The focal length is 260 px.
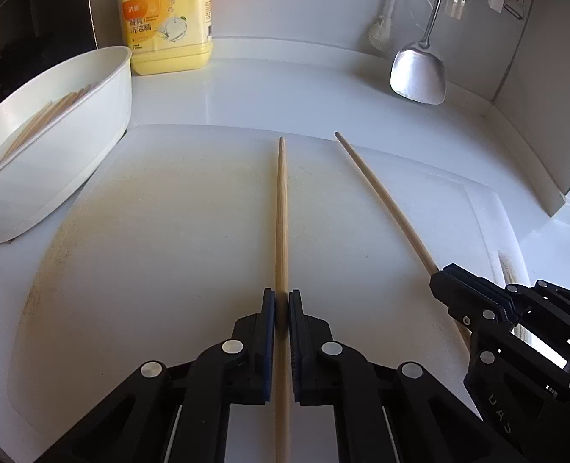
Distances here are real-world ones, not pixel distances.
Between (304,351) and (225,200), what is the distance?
0.116 metres

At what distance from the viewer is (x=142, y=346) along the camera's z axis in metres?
0.109

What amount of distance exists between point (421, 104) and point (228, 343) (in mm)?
417

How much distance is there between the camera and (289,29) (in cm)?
32.9

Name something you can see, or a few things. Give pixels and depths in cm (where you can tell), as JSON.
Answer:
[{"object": "white oval basin", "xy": [83, 135], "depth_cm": 14.5}, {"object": "steel spatula", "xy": [419, 72], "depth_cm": 28.9}, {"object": "yellow dish soap bottle", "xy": [167, 21]}, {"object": "white brush", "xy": [381, 31], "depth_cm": 30.0}, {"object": "white cutting board", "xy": [155, 245], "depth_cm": 14.2}, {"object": "wooden chopstick", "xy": [282, 212], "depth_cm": 16.3}]

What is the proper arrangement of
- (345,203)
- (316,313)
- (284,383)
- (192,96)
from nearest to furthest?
1. (284,383)
2. (316,313)
3. (345,203)
4. (192,96)

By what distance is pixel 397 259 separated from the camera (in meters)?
0.153

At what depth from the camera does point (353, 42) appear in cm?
33.7

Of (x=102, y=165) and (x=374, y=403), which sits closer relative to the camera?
(x=374, y=403)

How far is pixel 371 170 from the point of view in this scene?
200 mm

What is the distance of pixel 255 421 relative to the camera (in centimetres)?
9.5

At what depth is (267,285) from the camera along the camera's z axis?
136 millimetres

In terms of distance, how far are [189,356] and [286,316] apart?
0.052 m

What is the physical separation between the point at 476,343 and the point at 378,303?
62 millimetres

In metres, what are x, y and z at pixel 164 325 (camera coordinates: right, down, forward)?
(-0.061, 0.048, 0.117)

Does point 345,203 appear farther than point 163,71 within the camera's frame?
No

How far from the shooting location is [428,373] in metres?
0.061

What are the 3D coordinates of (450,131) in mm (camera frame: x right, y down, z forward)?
(233, -140, 293)
